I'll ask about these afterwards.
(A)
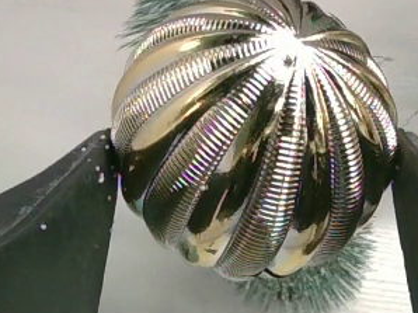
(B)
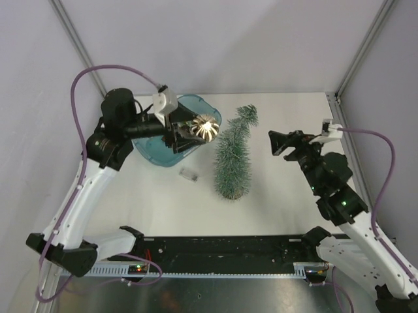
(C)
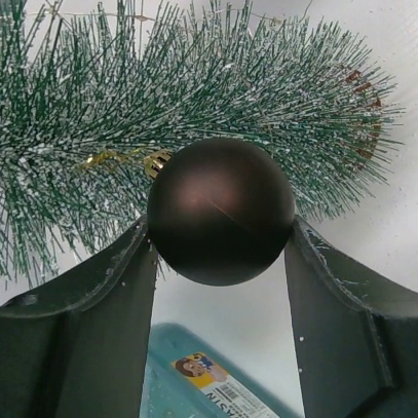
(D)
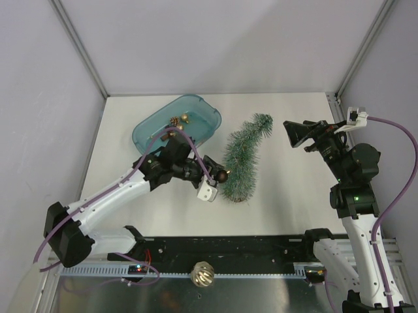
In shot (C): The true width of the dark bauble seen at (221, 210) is 4.7 centimeters.
